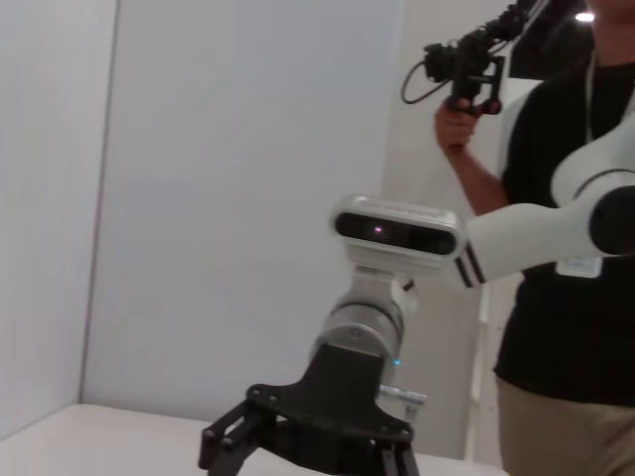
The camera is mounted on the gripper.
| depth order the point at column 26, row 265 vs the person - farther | The person. |
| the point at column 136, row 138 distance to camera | 33 inches. |
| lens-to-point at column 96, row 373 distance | 33 inches. |
